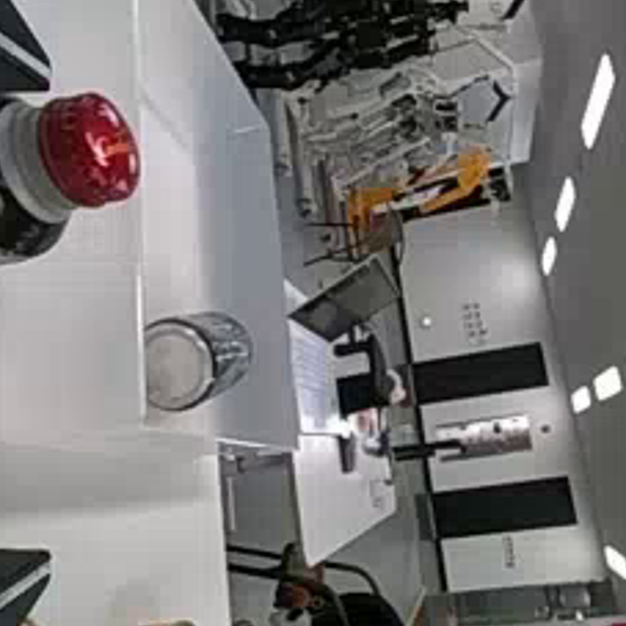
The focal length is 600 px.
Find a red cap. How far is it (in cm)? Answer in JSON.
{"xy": [89, 158], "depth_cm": 20.0}
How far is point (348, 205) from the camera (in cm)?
604.3
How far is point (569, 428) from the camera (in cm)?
685.1
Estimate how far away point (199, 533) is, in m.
0.503
